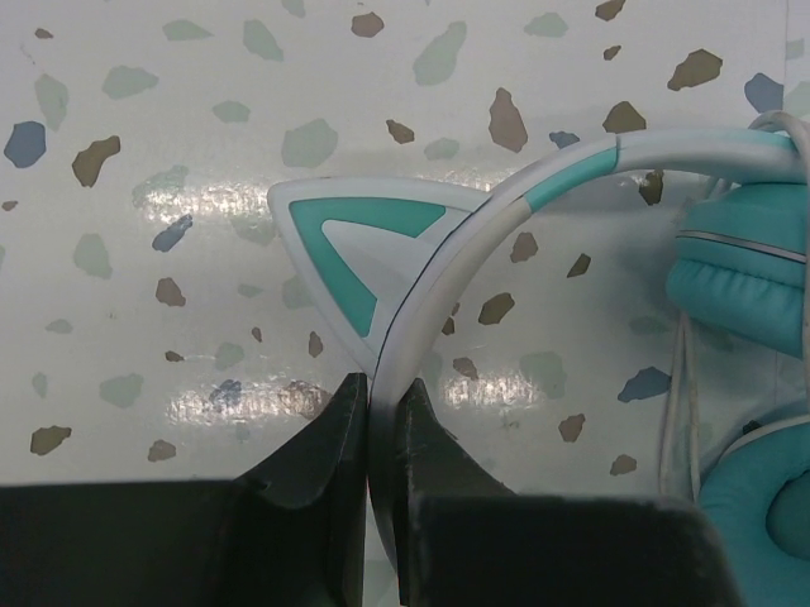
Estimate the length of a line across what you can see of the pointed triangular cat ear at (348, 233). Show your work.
Actual size ~ 3.9 cm
Endpoints: (275, 186), (417, 277)
Apparent size = sqrt((417 - 275)**2 + (277 - 186)**2) = 169 px
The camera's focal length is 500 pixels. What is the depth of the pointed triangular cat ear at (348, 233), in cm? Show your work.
Distance = focal length * actual size / apparent size = 500 * 3.9 / 169 = 11.5 cm
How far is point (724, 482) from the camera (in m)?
0.160
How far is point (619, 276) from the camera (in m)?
0.171
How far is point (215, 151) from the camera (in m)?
0.161
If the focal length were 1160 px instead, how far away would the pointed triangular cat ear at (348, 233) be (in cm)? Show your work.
Distance = focal length * actual size / apparent size = 1160 * 3.9 / 169 = 26.8 cm
